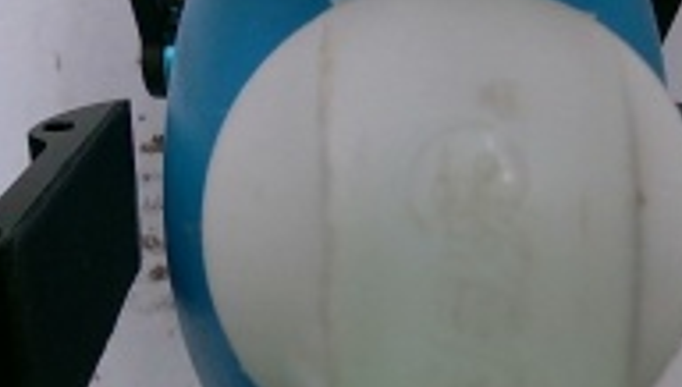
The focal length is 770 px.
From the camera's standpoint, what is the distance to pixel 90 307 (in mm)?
92

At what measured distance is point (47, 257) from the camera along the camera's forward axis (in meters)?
0.081

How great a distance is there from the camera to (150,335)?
0.277 metres

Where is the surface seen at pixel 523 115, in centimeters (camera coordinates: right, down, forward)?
(1.2, -0.5, 5.0)

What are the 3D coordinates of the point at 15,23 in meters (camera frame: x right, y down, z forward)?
(-0.116, -0.061, 0.268)

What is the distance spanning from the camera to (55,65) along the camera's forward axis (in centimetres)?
26.9

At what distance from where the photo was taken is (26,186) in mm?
84

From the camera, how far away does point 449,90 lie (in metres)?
0.051

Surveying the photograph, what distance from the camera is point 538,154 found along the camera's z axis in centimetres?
5.0

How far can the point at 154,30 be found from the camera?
163 millimetres

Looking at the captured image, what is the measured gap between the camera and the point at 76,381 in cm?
8.8
